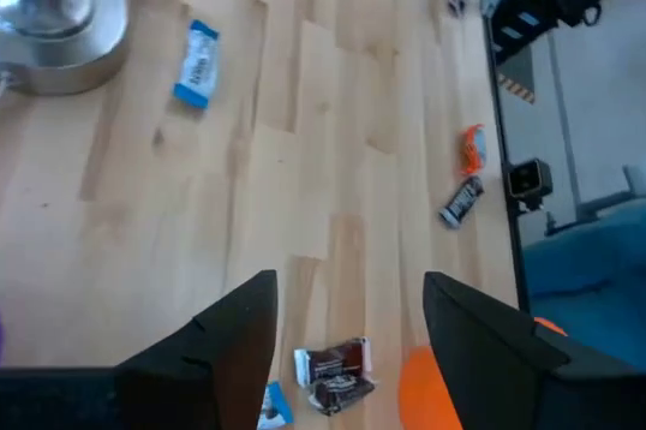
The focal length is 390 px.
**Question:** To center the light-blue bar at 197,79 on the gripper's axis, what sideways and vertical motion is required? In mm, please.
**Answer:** 119 mm left / 55 mm up.

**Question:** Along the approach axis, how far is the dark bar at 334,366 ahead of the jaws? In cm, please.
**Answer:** ~18.0 cm.

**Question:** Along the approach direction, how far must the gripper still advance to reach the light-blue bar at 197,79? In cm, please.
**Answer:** ~27.5 cm.

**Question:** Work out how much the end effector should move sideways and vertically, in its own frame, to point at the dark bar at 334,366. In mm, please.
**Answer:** 5 mm right / 183 mm down.

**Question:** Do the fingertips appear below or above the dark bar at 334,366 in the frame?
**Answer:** Above.

